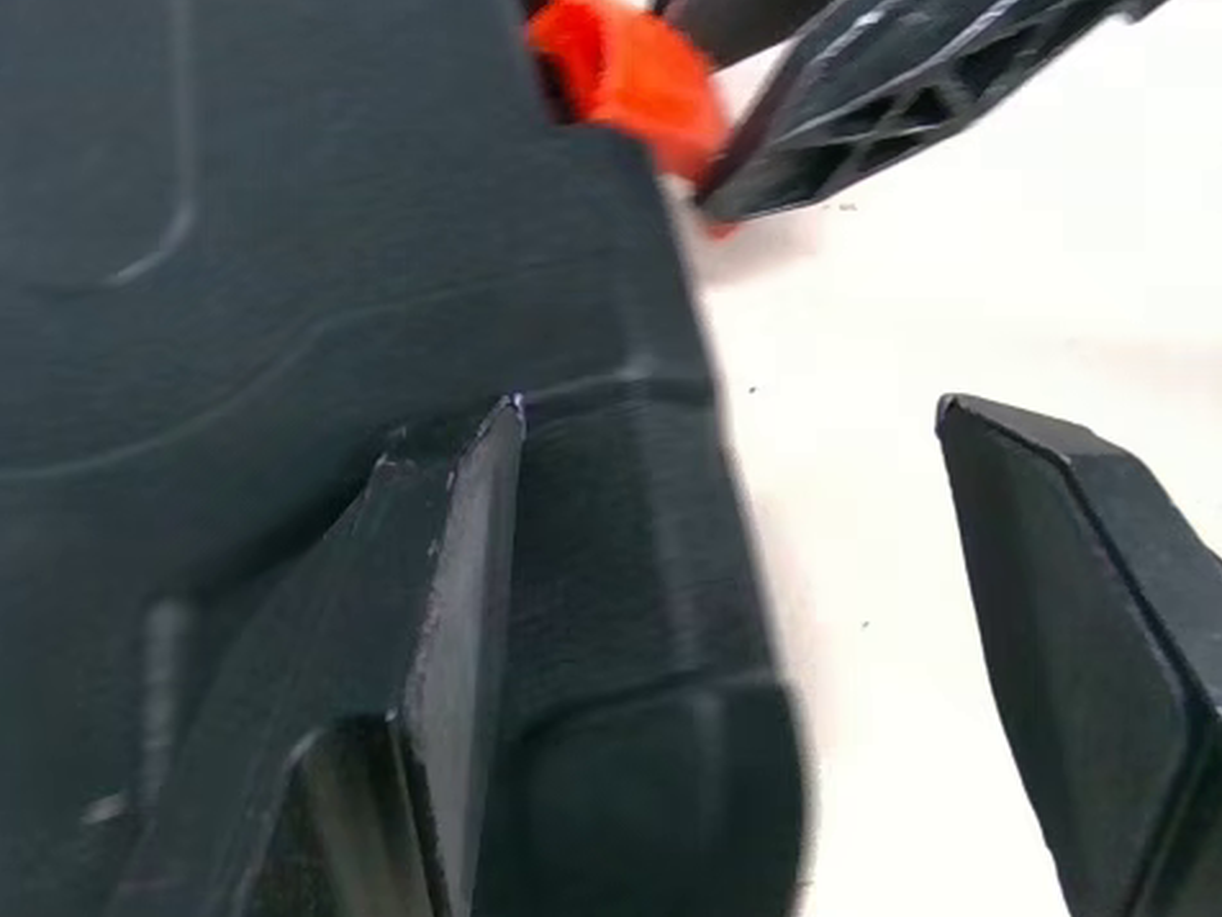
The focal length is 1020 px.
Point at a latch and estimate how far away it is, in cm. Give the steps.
Location: (630, 68)
Endpoints: (532, 16), (728, 134)
Apparent span = sqrt((728 - 532)^2 + (134 - 16)^2) = 229 px
Actual span: about 3.1 cm
Depth = focal length * actual span / apparent span = 1020 * 3.1 / 229 = 13.8 cm
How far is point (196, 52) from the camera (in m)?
0.130
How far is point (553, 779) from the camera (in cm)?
8.9
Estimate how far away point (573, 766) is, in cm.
8.9
